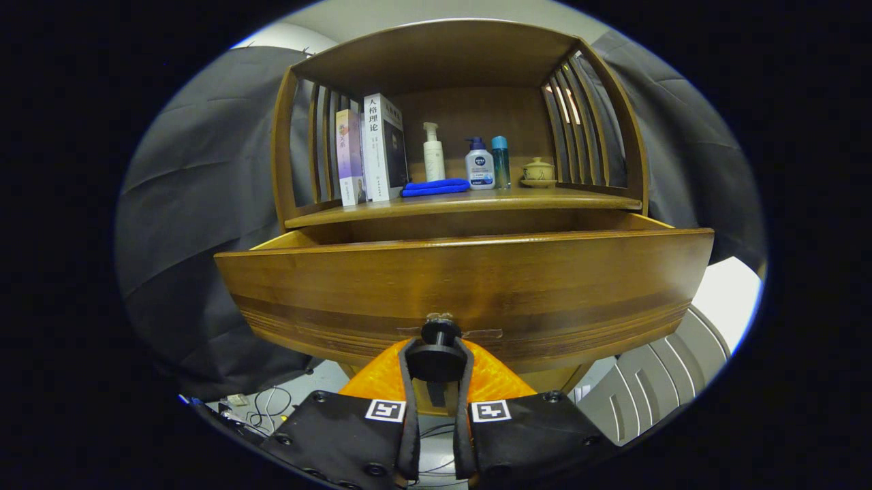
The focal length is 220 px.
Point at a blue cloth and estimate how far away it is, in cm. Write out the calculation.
Pixel: (446, 186)
Edges: (403, 190), (469, 184)
Span in the image = √((469 - 403)² + (190 - 184)²) = 66 px
Actual span ≈ 13.1 cm
Depth = focal length × actual span / span in the image = 220 × 13.1 / 66 = 43.7 cm
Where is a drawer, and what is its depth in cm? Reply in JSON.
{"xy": [564, 284], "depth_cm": 12.4}
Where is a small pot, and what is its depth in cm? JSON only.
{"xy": [540, 169], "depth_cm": 44.2}
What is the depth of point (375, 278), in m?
0.141
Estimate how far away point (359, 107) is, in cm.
50.3
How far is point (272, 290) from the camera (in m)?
0.164
